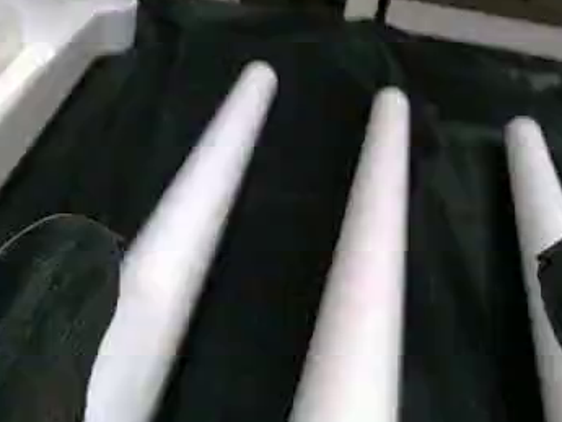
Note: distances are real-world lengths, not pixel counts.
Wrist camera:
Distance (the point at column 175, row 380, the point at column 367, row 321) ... 6.6 centimetres
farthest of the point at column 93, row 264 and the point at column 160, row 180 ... the point at column 160, row 180
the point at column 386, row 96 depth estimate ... 39.4 centimetres
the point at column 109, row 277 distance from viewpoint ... 9.3 centimetres
